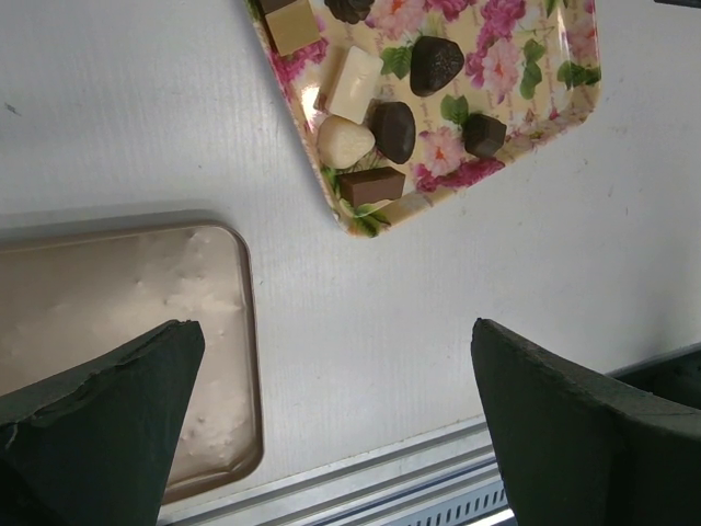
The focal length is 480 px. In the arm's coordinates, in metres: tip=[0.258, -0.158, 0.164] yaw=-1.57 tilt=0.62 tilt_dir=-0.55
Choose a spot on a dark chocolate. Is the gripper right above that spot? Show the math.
Dark chocolate: pixel (435, 54)
Where the gripper would land: (246, 216)
Gap right in the image ≈ 0.110 m
Gap up in the image ≈ 0.090 m
Image right, in the arm's axes = (cos(yaw), sin(yaw)) = (cos(-1.57), sin(-1.57)) = (0.001, -1.000)
Image up, in the arm's axes = (-sin(yaw), cos(yaw)) = (1.000, 0.001)
Move = gap right × image right + gap up × image up = 0.110 × (0.001, -1.000) + 0.090 × (1.000, 0.001) = (0.090, -0.110) m
Goal = tip + move = (0.258, -0.158) + (0.090, -0.110) = (0.348, -0.268) m
Length of the move = √(0.090² + (-0.110)²) = 0.142 m
Lined up (within 0.02 m)? 0.142 ≥ 0.02, so no
